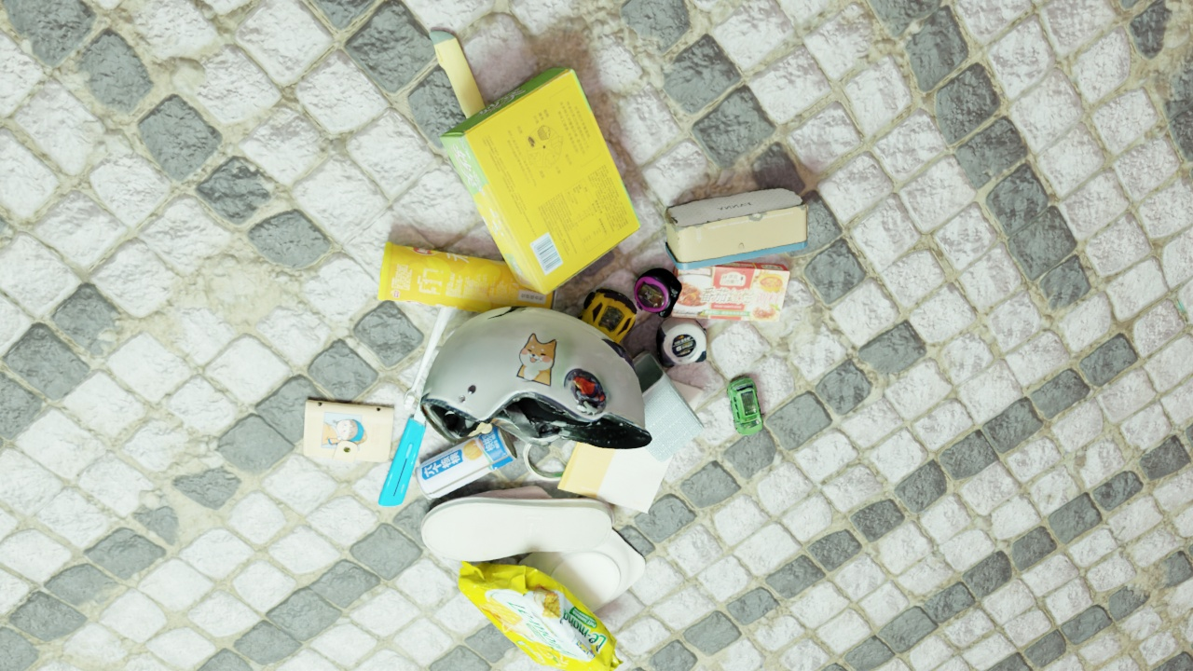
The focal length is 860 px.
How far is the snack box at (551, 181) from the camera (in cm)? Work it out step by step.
Edges: (500, 98), (590, 265)
Actual size ≈ 22.0 cm
Size in the image = √((590 - 500)² + (265 - 98)²) = 190 px
Distance from the camera = focal length · actual size / size in the image = 860 · 22.0 / 190 = 99.6 cm
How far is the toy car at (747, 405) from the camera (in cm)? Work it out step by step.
Edges: (739, 375), (751, 434)
Actual size ≈ 8.6 cm
Size in the image = √((751 - 739)² + (434 - 375)²) = 60 px
Distance from the camera = focal length · actual size / size in the image = 860 · 8.6 / 60 = 123.3 cm
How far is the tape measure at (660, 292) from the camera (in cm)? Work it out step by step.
Edges: (664, 268), (647, 312)
Actual size ≈ 6.0 cm
Size in the image = √((664 - 647)² + (312 - 268)²) = 47 px
Distance from the camera = focal length · actual size / size in the image = 860 · 6.0 / 47 = 109.8 cm
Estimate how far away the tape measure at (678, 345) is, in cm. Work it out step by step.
Edges: (656, 342), (707, 342)
Actual size ≈ 6.9 cm
Size in the image = 707 - 656 = 51 px
Distance from the camera = focal length · actual size / size in the image = 860 · 6.9 / 51 = 116.4 cm
